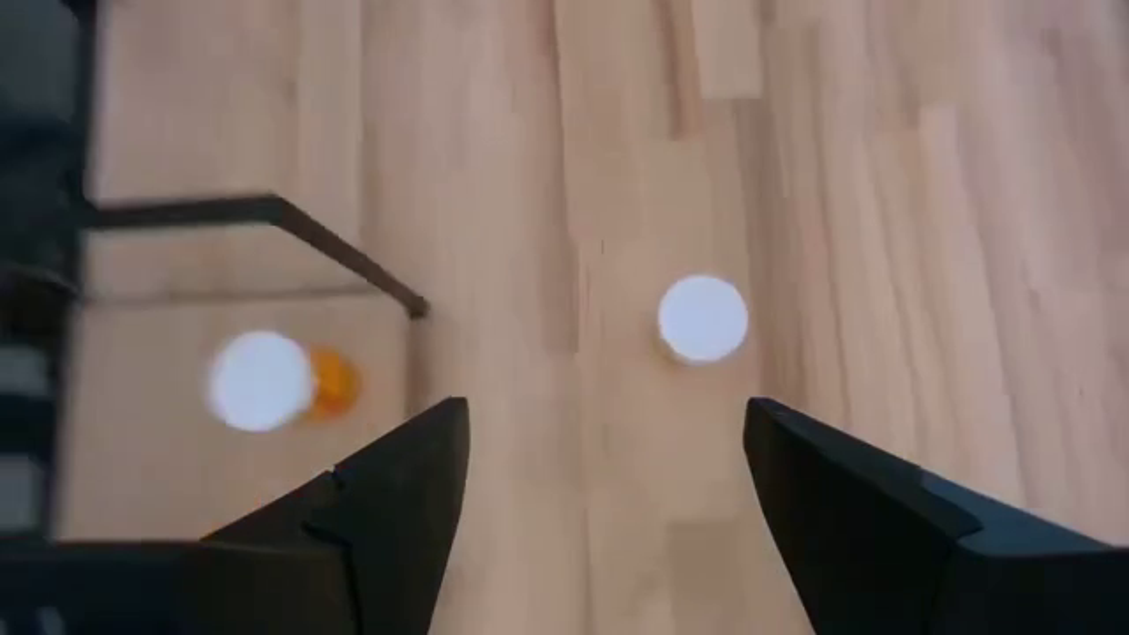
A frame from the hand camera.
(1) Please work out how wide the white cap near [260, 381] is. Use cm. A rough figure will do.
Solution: Somewhere near 5 cm.
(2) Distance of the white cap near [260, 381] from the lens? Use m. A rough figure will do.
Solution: It's 0.26 m away.
